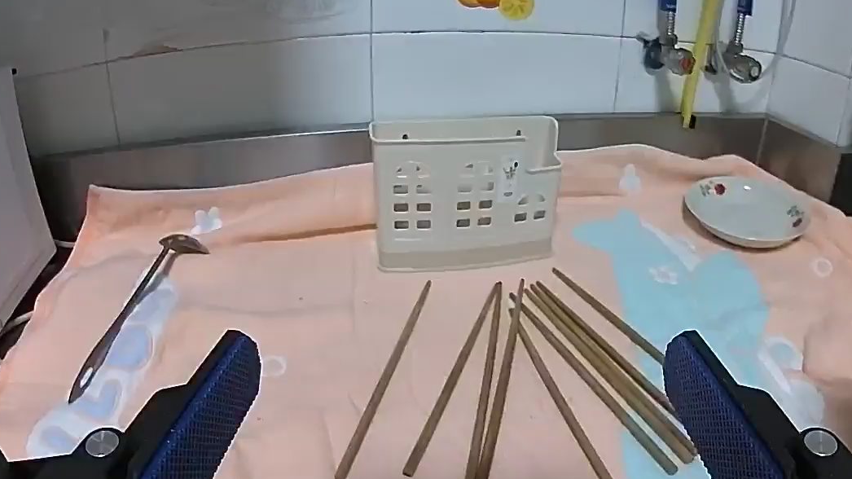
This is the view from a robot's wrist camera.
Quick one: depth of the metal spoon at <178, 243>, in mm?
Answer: 475mm
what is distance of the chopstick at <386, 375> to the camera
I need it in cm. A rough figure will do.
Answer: 38cm
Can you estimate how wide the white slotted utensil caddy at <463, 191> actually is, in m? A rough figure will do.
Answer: 0.19m
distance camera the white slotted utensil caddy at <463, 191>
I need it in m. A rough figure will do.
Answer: 0.49m
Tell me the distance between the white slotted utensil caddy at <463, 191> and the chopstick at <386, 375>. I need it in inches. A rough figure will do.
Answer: 8in
